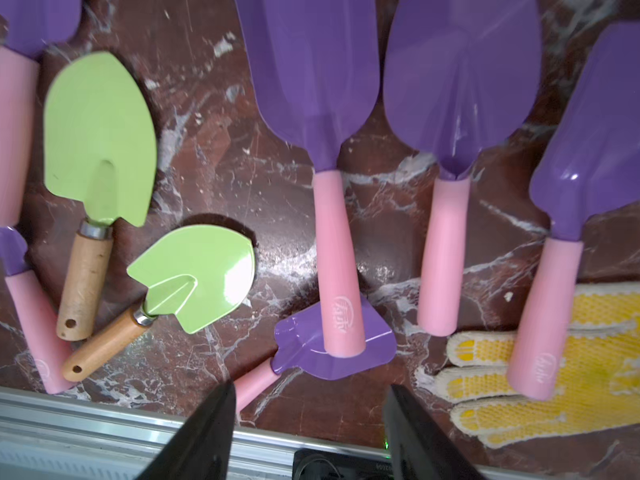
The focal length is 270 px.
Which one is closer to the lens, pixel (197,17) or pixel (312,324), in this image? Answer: Pixel (197,17)
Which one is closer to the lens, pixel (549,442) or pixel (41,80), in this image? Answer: Pixel (41,80)
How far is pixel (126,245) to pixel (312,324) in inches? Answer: Roughly 6.2 inches
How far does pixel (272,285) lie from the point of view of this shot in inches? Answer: Roughly 8.3 inches
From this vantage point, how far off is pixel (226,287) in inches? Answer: Roughly 8.1 inches
